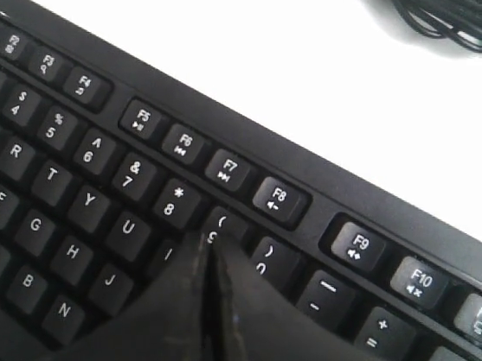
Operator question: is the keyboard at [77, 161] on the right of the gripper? no
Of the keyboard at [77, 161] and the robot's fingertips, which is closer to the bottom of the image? the robot's fingertips
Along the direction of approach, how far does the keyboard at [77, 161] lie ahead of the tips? 5.2 cm
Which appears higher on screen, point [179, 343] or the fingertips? the fingertips
